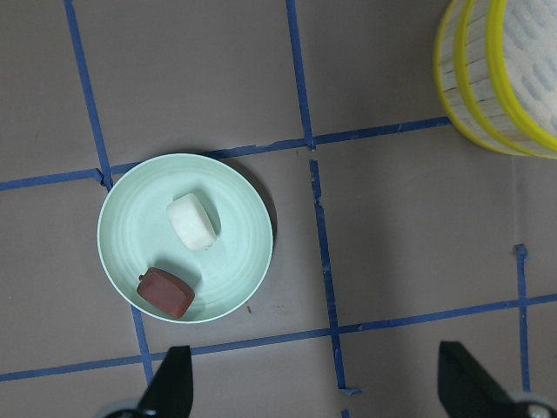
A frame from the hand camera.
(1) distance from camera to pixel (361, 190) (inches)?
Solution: 19.1 in
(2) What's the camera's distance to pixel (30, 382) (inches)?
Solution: 20.3 in
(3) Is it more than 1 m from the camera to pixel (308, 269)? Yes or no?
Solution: No
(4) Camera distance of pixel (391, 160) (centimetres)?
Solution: 47.9 cm
